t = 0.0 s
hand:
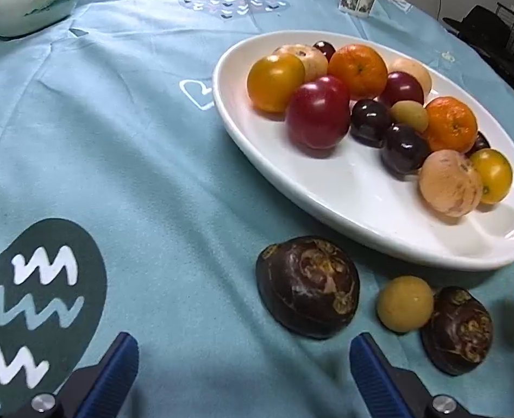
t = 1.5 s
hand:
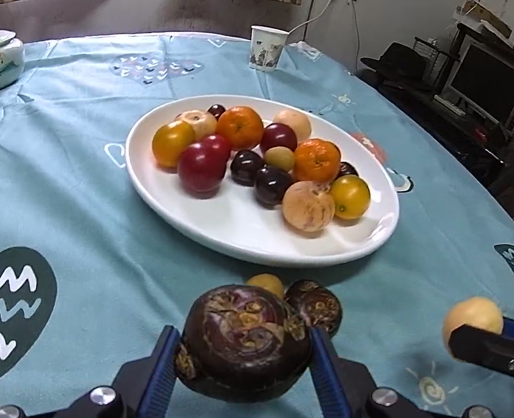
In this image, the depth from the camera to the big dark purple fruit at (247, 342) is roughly 9.9cm.
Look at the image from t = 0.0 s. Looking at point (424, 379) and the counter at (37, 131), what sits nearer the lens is point (424, 379).
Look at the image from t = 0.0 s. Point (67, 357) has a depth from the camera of 11.3cm.
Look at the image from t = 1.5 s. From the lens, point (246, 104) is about 39.3cm away.
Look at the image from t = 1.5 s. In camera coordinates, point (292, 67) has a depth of 66.4cm.
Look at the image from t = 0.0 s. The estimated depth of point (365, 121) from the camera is 21.1cm.
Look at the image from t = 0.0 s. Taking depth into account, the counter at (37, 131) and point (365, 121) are 22.9cm apart.
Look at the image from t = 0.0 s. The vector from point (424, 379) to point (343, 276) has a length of 6.7cm.
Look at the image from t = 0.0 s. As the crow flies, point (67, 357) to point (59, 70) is 26.5cm.
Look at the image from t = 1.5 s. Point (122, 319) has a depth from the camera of 18.4cm.
